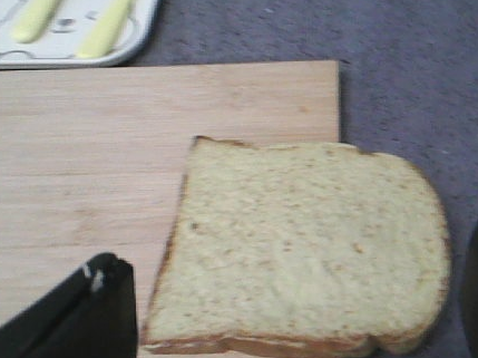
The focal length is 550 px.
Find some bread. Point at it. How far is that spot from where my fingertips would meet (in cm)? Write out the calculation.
Where the fingertips would meet: at (298, 288), depth: about 11.7 cm
Bread: at (308, 250), depth: about 27.3 cm
Forward = object depth - fingertip depth = 27.3 - 11.7 = 15.6 cm
Right of the fingertips: about 0.9 cm
Down from the fingertips: about 2.4 cm
Straight-line distance = sqrt(forward^2 + right^2 + down^2) = sqrt(15.6^2 + 0.9^2 + 2.4^2) = 15.8 cm
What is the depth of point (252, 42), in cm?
40.5
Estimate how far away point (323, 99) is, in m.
0.348
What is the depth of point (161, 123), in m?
0.347
